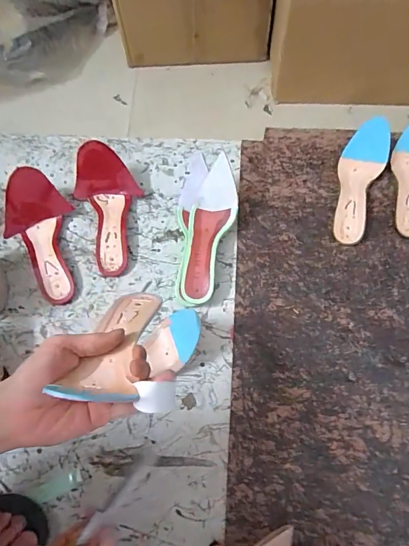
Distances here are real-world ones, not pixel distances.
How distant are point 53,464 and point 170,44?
78.1 cm

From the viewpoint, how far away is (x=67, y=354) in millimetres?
337

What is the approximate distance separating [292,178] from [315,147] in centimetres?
8.5

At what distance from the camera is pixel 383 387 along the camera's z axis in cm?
53.4

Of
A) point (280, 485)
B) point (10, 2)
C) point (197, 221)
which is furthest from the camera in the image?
point (10, 2)

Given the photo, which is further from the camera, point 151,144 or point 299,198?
point 151,144

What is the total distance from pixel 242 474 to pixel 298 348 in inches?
7.84

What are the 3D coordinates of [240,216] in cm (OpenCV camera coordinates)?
(6.4, -9.3, 65.9)

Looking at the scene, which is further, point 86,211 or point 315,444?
point 86,211

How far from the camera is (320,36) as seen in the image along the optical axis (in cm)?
74.3

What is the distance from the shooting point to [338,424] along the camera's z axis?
514 millimetres

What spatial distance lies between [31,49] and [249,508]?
2.957ft

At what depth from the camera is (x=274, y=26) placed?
0.753 m

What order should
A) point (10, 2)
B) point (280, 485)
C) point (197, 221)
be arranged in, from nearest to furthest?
1. point (280, 485)
2. point (197, 221)
3. point (10, 2)

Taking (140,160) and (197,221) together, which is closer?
(197,221)

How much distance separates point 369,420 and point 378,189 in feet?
1.312

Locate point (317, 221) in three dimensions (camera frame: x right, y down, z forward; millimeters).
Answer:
(197, -85, 654)

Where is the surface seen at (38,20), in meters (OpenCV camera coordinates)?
(-0.325, -0.490, 0.793)

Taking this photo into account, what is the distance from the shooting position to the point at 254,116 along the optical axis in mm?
784

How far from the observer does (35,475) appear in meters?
0.511

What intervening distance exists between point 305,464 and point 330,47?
74.4 centimetres

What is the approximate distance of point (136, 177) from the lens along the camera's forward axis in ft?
2.336

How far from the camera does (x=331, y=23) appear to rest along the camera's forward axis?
2.357 feet
